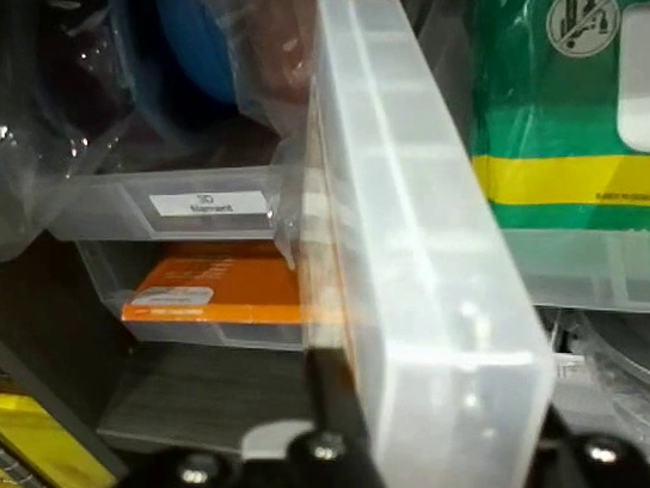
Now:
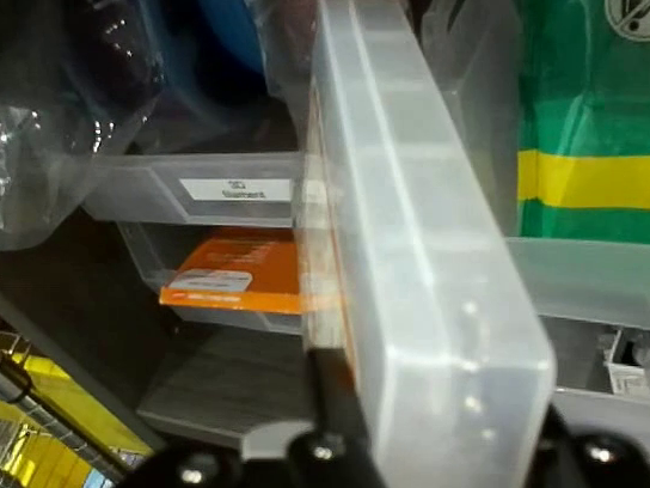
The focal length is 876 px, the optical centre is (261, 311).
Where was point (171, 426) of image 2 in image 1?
[133, 442]
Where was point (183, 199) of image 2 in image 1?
[150, 215]
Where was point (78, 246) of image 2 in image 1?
[40, 266]
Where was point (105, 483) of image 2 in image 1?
out of view
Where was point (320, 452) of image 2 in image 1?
on the gripper
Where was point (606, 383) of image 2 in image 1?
hidden
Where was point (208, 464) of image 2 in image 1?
on the gripper
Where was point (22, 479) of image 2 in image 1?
out of view
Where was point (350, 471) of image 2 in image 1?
on the gripper
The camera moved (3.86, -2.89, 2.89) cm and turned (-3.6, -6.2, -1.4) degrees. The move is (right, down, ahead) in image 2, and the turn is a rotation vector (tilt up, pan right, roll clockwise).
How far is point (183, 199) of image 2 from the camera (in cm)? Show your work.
In image 1: (150, 215)
Lens distortion: small
Corrected for the turn = (150, 215) rotated by (3.6, 6.2, 1.4) degrees = (248, 158)
Parallax in x = 248 - 183 = 65 px
Pixels from centre = 248 - 261 = -13 px
Depth = (focal length * move right - pixels from centre * move ahead) / parallax = (876 * 3.86 - (-13) * 2.89) / 65 = (3381.36 - (-37.57)) / 65 = 3418.93 / 65 = 52.6 cm
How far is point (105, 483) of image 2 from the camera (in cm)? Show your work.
In image 1: out of view, so can't triangulate
Depth: about 135.0 cm
